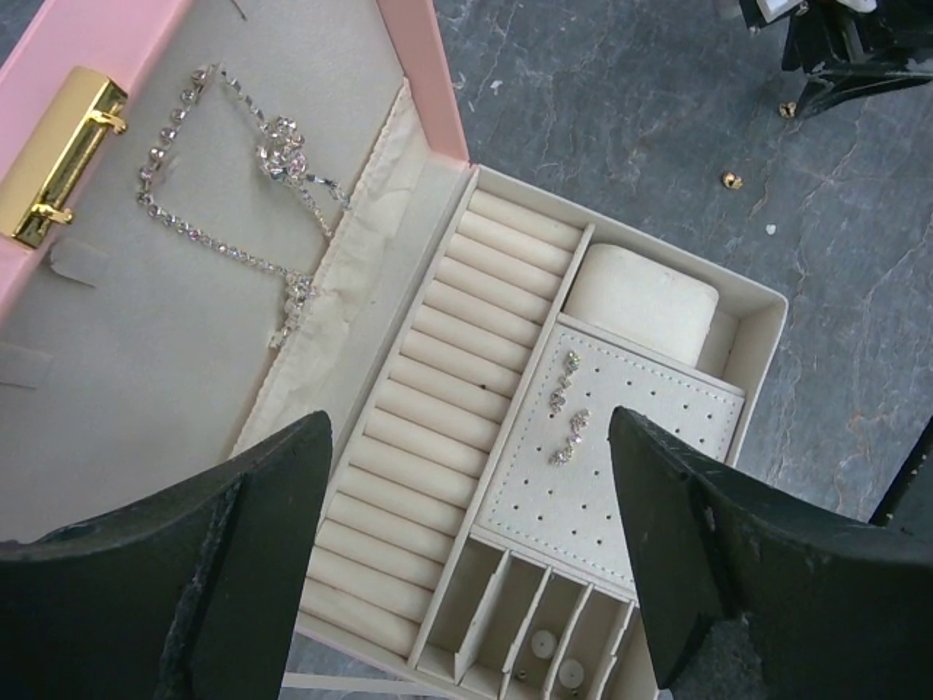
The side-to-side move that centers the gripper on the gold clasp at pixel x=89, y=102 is 6.3 cm left.
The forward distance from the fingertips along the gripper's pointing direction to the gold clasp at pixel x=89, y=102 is 1.2 cm.
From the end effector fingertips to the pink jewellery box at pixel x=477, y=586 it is 14.0 cm.
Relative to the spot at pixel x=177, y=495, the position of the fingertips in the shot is higher.
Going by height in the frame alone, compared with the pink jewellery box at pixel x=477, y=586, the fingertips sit higher.
